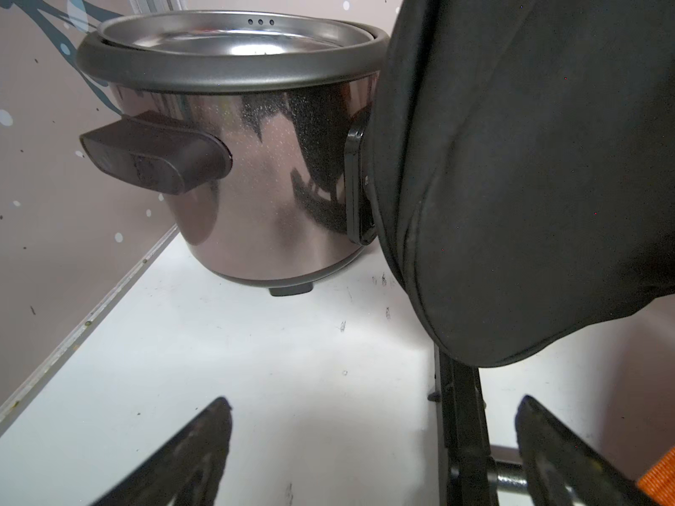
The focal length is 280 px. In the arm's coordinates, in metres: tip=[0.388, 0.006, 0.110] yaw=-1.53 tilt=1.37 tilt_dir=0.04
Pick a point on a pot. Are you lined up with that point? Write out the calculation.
Pot: at (245, 92)
Where the gripper would land if it went straight down: (368, 496)
Offset right in the image ≈ -0.064 m
Offset up in the image ≈ 0.111 m
Image right, in the arm's axes = (cos(yaw), sin(yaw)) = (cos(-1.53), sin(-1.53)) = (0.041, -0.999)
Image up, in the arm's axes = (-sin(yaw), cos(yaw)) = (0.999, 0.041)
Move = offset right × image right + offset up × image up = -0.064 × (0.041, -0.999) + 0.111 × (0.999, 0.041) = (0.108, 0.068) m
Target = tip + move = (0.388, 0.006) + (0.108, 0.068) = (0.496, 0.074) m
Distance to move = √(0.108² + 0.068²) = 0.128 m
Lined up (within 0.02 m)? 0.128 ≥ 0.02, so no
